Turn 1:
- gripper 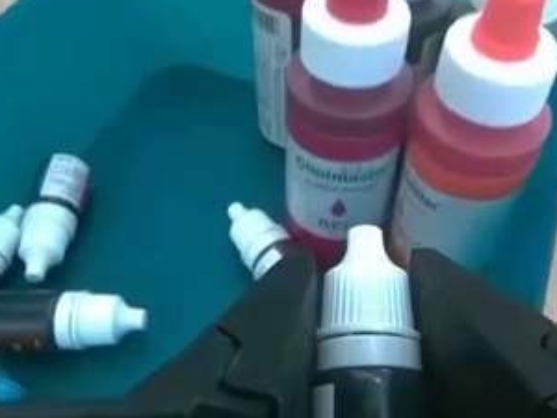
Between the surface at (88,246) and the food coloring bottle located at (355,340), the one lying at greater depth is the surface at (88,246).
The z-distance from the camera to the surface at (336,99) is 0.152 m.
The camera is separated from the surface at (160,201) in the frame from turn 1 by 0.233 m.
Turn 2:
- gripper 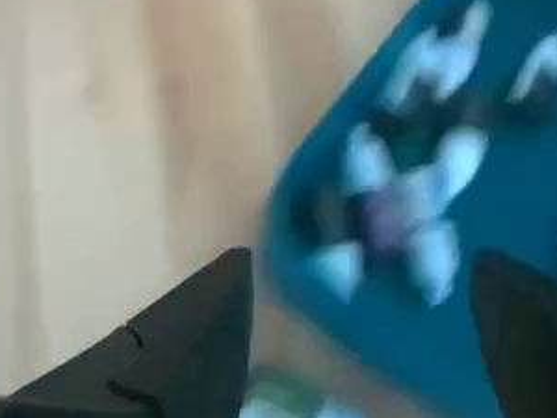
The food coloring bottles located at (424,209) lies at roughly 0.214 m from the camera.
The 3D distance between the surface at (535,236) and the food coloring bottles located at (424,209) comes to 0.063 m.
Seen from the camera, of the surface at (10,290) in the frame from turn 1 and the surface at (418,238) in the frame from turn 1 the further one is the surface at (10,290) in the frame from turn 1.
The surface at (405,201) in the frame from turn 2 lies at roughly 0.215 m from the camera.
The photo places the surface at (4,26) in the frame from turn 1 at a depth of 0.201 m.
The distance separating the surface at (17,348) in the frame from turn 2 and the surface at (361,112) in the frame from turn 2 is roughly 0.138 m.
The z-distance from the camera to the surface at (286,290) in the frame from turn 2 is 0.198 m.
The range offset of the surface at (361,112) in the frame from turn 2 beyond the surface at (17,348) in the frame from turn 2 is 0.033 m.
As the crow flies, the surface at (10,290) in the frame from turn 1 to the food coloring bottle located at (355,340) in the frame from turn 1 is 0.161 m.
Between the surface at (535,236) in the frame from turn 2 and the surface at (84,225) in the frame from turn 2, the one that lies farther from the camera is the surface at (535,236) in the frame from turn 2.
